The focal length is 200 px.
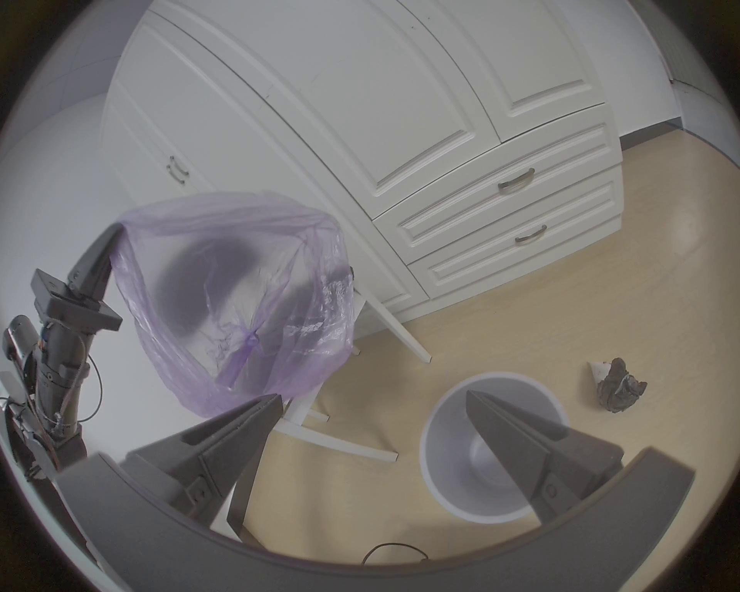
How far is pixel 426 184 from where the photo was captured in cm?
45.7

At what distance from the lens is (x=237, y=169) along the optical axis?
462 millimetres

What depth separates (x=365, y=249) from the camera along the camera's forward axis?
24.41 inches

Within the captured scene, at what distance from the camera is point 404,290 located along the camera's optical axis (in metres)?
0.720

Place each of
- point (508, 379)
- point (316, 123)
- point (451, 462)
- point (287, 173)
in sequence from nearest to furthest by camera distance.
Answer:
point (508, 379)
point (451, 462)
point (316, 123)
point (287, 173)

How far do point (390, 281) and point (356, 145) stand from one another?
17.17 inches

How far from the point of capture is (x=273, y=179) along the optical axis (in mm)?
485

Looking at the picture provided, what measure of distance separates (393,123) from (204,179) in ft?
2.019

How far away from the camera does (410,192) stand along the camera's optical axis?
1.567 ft

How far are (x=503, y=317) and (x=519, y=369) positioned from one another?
0.184 meters

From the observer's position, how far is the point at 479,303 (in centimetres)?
67.1

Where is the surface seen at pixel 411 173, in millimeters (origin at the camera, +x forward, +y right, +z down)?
(444, 105, -306)

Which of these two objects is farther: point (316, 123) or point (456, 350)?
point (456, 350)

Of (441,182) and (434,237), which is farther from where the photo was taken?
(434,237)

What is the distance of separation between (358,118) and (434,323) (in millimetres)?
702

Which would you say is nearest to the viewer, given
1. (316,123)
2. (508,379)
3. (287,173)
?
(508,379)

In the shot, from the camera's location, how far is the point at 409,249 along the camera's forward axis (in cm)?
59.5

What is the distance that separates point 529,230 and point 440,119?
0.397 meters

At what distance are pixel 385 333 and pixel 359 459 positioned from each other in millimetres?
517

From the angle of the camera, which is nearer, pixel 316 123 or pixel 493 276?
pixel 316 123

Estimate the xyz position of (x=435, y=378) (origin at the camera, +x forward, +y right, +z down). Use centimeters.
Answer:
(59.7, 21.2, 26.2)

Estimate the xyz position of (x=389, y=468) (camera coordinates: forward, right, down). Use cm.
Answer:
(47.6, 5.7, 50.4)

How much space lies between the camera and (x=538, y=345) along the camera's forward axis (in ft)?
1.448
